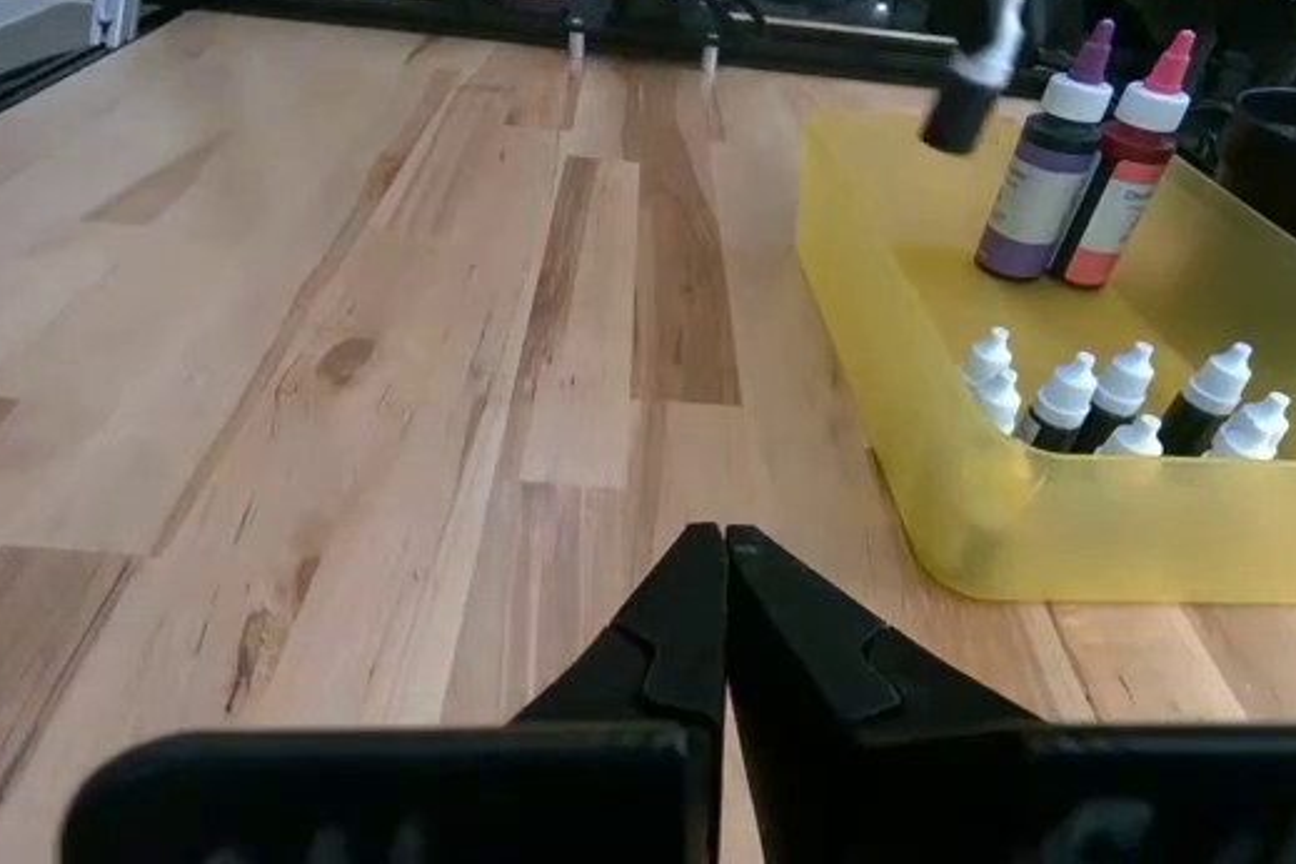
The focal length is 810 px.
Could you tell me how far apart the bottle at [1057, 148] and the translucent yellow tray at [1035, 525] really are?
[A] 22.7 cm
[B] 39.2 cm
A
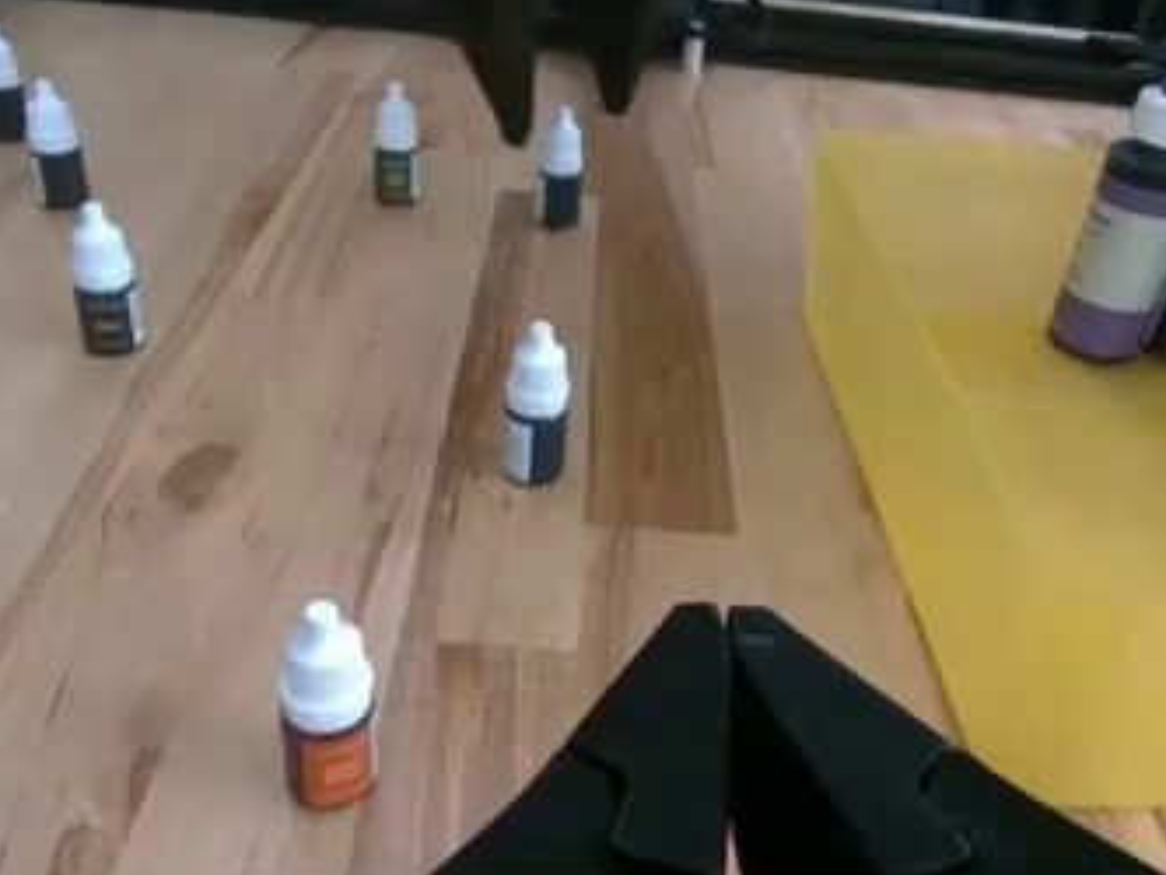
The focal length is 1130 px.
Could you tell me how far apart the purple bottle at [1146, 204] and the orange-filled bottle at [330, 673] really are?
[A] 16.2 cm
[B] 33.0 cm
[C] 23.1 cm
B
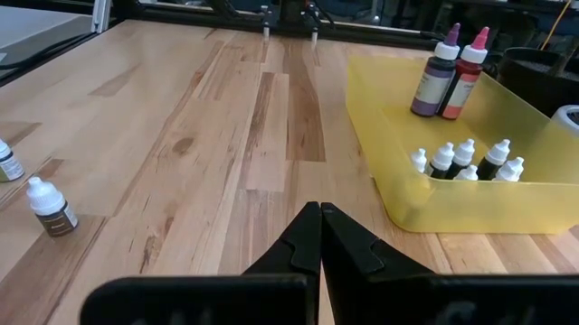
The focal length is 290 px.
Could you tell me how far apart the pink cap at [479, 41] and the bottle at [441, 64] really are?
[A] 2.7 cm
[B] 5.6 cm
B
